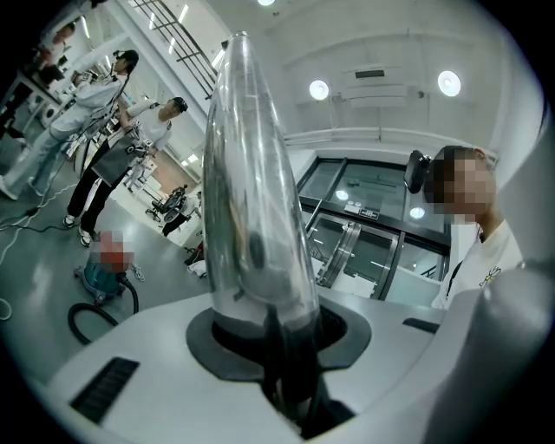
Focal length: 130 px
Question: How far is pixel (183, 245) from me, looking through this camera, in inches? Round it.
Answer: 129 in

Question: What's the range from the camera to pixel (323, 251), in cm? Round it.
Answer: 234 cm

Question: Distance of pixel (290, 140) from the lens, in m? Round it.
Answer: 4.43 m

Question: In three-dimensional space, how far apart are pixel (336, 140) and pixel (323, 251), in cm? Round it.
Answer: 334 cm

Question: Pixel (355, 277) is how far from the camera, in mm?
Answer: 1802 mm

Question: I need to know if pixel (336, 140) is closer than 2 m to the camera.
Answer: No

